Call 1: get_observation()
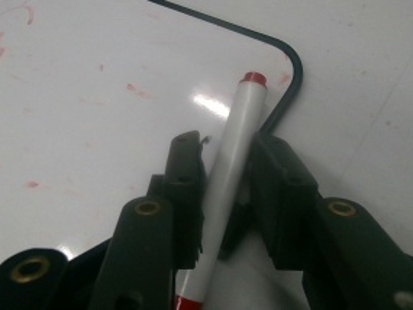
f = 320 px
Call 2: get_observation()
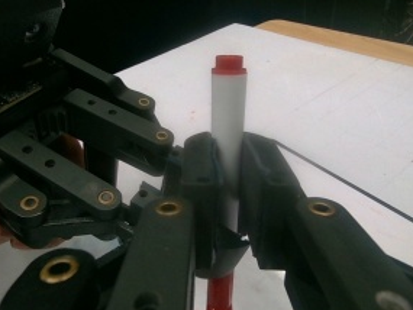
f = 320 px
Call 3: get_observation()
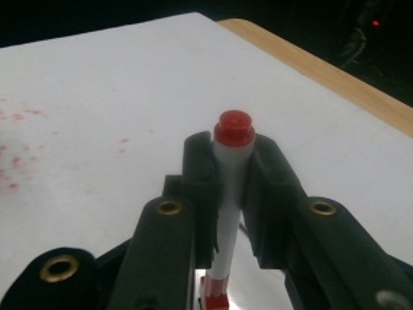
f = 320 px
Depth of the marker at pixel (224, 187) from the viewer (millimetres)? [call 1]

93

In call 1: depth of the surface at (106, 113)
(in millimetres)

135

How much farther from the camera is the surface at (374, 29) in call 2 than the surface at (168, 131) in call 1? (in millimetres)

1346

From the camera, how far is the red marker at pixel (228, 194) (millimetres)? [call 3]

94

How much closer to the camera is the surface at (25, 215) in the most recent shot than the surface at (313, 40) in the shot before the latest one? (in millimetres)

316

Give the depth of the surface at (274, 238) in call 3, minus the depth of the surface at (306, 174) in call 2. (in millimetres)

-176

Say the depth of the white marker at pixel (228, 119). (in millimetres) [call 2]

87

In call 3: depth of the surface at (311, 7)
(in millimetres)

1327

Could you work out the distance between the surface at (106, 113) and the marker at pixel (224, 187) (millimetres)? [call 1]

69

